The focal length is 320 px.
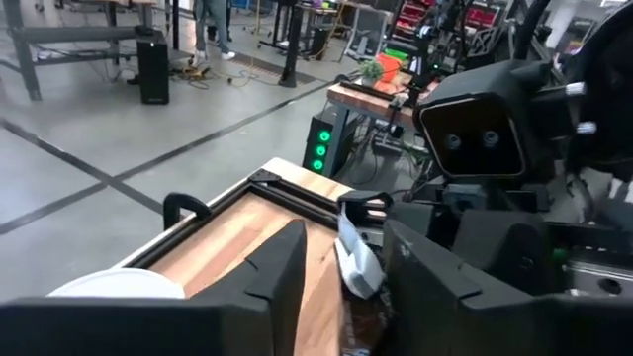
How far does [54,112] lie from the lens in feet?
8.795

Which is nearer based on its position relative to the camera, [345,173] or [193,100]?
[345,173]

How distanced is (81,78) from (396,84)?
10.894 feet

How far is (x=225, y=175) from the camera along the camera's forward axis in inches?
94.07

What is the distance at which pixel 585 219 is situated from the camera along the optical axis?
6.59 inches

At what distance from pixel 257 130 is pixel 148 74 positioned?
1151 millimetres

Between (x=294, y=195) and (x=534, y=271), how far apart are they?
65.0 cm

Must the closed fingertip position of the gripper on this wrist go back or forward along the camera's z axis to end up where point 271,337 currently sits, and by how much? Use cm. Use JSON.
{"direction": "back", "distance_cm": 5.3}

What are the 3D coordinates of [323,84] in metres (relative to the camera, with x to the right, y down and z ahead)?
(0.084, -1.520, 5.061)

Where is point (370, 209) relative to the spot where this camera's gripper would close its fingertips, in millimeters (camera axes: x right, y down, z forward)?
(24, 0, 101)

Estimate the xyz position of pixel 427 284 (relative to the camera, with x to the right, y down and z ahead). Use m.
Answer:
(0.025, 0.024, 0.072)

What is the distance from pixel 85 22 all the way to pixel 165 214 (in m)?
3.799

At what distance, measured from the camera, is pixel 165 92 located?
318.9cm

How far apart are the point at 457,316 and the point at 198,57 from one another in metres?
5.122

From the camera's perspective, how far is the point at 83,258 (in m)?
1.524

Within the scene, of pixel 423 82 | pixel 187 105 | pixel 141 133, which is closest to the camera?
pixel 423 82

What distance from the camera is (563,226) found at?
12.9cm

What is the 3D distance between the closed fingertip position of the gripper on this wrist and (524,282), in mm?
71

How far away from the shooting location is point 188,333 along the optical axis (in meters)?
0.035

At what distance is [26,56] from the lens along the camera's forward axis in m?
2.681

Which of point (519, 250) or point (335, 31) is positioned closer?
point (519, 250)

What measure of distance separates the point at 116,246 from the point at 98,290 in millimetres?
1515

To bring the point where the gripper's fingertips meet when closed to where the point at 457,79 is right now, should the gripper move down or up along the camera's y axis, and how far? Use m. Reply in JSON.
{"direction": "up", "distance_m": 0.073}

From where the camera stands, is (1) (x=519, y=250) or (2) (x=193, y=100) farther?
(2) (x=193, y=100)

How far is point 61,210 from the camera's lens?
1.766 metres

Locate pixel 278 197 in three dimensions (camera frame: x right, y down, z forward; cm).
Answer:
(-9.0, 3.7, 72.3)

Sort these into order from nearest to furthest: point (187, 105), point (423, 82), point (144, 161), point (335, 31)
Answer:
point (423, 82) < point (144, 161) < point (187, 105) < point (335, 31)
